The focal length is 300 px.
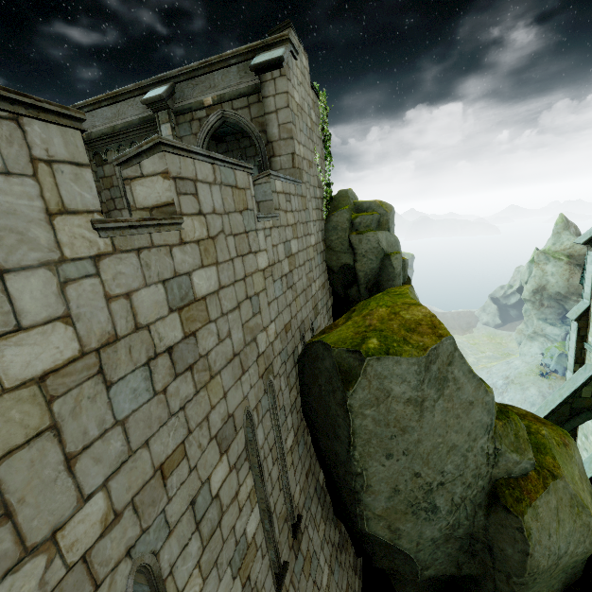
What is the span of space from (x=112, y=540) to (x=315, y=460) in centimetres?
668

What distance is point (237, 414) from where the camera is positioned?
4.49m

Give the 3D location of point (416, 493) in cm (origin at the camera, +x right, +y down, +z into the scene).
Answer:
(228, 373, 575)

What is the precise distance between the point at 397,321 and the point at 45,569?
17.7 ft

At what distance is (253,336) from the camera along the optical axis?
5152 mm

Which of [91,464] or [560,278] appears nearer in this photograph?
[91,464]

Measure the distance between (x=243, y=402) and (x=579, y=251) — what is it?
262 feet

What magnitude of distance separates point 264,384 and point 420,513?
159 inches

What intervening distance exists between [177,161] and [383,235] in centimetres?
793

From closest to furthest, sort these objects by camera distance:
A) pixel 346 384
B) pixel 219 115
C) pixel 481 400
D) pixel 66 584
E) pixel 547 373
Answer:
pixel 66 584 → pixel 346 384 → pixel 481 400 → pixel 219 115 → pixel 547 373

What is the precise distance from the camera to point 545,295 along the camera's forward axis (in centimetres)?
6333

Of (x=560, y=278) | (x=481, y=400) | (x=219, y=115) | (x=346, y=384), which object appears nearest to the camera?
(x=346, y=384)

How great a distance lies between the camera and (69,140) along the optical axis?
7.55ft

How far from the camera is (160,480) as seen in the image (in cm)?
301

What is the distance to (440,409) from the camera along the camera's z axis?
551cm

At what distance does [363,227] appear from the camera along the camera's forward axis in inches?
406

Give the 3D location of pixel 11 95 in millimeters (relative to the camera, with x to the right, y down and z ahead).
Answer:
(-1821, -1282, 1928)

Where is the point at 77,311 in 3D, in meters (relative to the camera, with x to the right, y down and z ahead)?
(-1.66, 0.12, 2.30)

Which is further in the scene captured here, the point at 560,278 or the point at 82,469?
the point at 560,278

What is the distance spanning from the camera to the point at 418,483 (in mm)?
5711

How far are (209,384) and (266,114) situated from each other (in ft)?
23.1

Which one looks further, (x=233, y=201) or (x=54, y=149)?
(x=233, y=201)

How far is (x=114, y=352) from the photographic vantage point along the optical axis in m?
2.58
